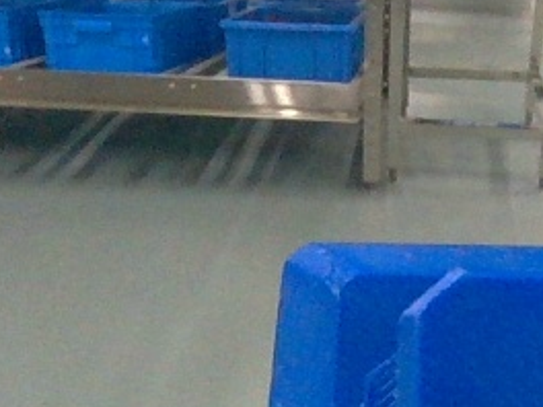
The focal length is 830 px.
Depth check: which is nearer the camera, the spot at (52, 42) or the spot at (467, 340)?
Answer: The spot at (467, 340)
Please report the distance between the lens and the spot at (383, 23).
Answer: 2.27 metres
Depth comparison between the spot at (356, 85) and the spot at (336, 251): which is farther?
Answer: The spot at (356, 85)
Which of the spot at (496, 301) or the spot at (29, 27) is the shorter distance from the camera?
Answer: The spot at (496, 301)
